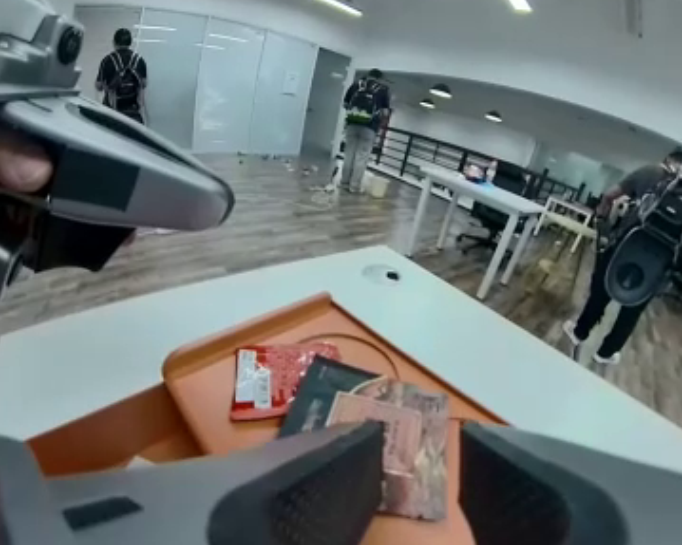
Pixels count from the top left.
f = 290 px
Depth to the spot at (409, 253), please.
Approximately 232.3 centimetres
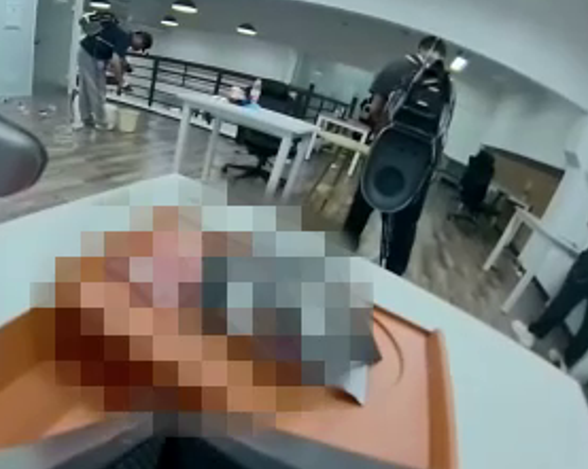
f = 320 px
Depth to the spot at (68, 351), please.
Approximately 15.8 centimetres
